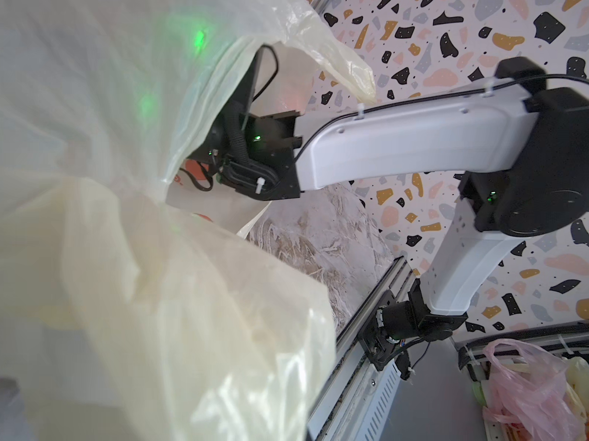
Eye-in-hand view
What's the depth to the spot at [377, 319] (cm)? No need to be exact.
51 cm.
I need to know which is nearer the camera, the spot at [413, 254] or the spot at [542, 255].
The spot at [542, 255].
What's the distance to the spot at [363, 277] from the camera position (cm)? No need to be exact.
57 cm.
